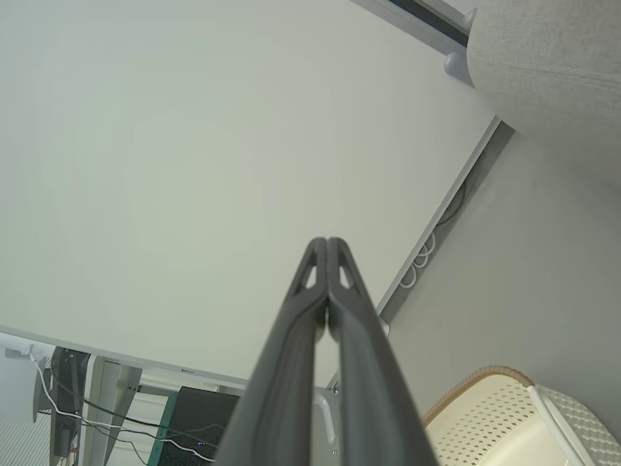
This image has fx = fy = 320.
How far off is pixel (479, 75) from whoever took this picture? approx. 34.0 cm
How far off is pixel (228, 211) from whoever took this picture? approx. 69.1 cm
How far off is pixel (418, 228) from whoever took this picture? approx. 74.8 cm
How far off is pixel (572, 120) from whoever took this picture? approx. 22.6 cm
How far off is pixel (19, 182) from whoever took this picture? approx. 62.6 cm
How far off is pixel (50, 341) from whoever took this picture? approx. 81.4 cm
